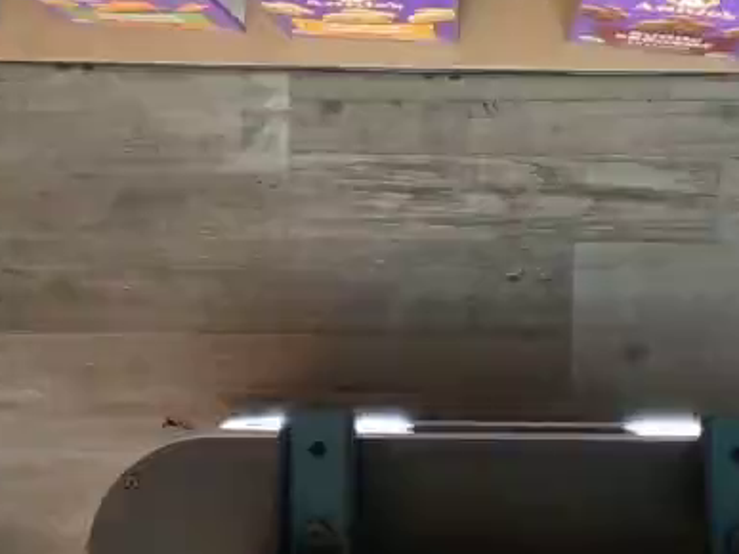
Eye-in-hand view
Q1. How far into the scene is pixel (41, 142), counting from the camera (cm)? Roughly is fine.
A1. 102cm

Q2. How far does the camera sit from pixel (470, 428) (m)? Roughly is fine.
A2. 0.70m

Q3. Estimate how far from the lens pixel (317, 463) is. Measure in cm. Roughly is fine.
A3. 64cm

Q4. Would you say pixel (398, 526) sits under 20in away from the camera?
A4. no

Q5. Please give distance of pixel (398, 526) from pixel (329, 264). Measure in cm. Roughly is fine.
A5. 38cm

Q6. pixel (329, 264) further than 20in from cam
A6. yes

